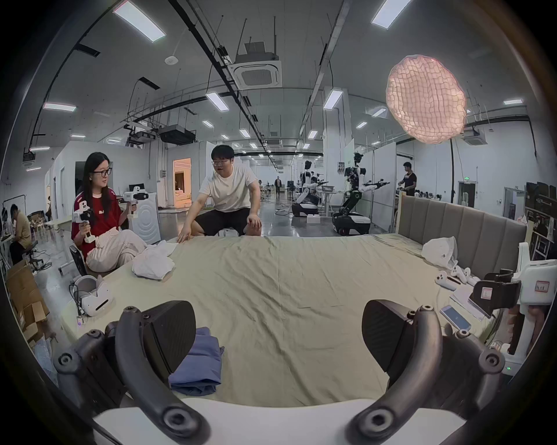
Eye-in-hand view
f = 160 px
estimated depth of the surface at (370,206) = 138.3 inches
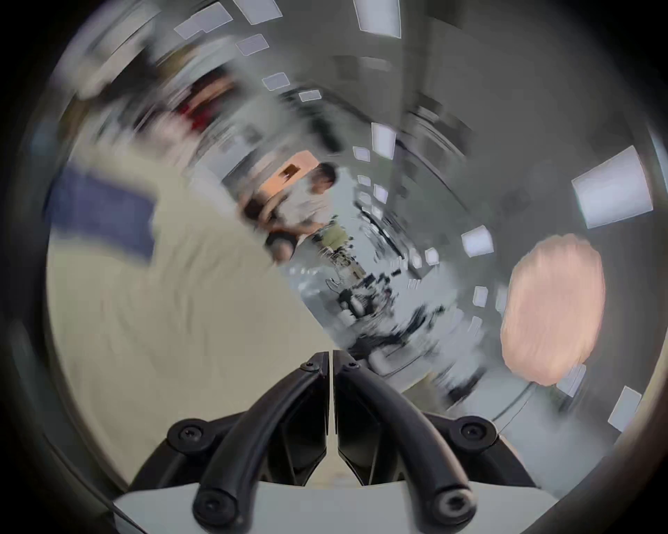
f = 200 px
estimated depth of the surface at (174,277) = 16.1 inches
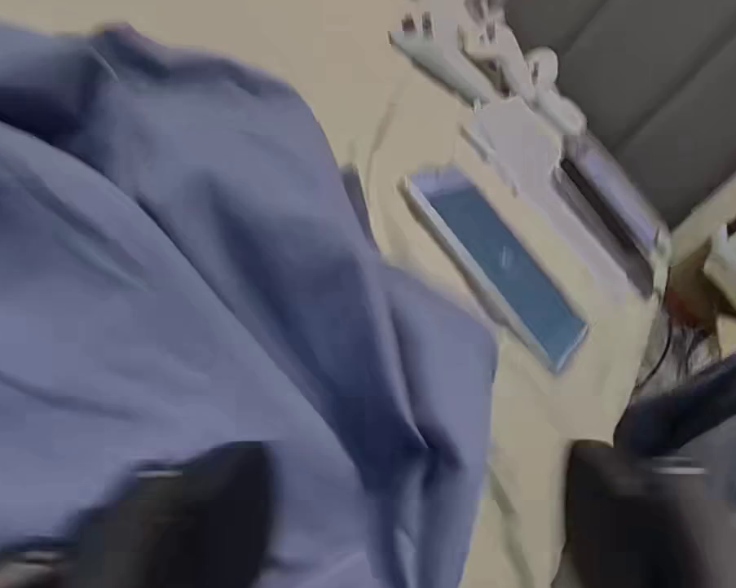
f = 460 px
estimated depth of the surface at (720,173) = 20.1 inches
